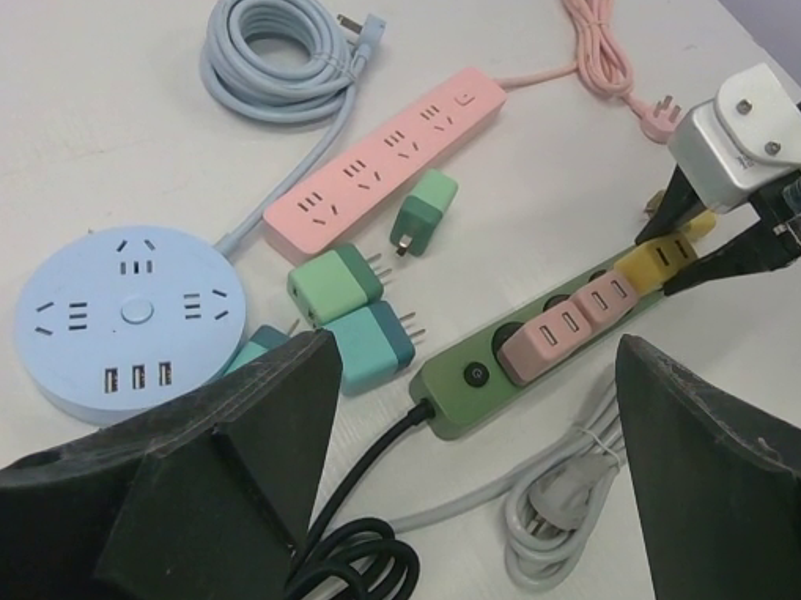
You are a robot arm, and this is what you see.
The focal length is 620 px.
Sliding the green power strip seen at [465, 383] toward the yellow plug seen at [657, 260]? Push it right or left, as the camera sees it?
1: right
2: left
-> 1
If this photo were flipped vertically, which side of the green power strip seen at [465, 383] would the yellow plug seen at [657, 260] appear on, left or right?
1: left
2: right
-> 2
